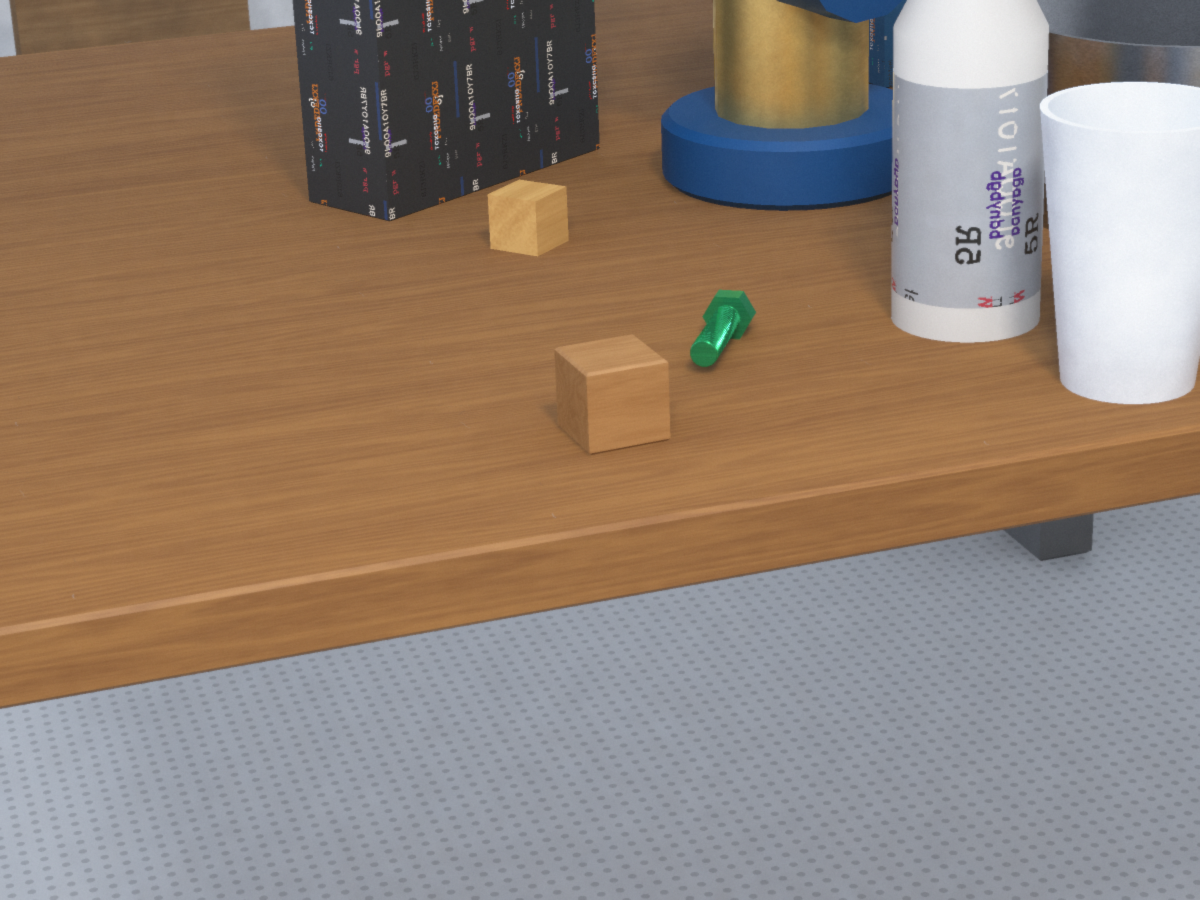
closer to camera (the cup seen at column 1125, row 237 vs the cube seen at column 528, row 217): the cup
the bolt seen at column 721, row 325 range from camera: 105.3cm
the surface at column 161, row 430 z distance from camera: 100.5cm
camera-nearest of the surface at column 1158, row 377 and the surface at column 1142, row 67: the surface at column 1158, row 377
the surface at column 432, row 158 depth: 126.5cm
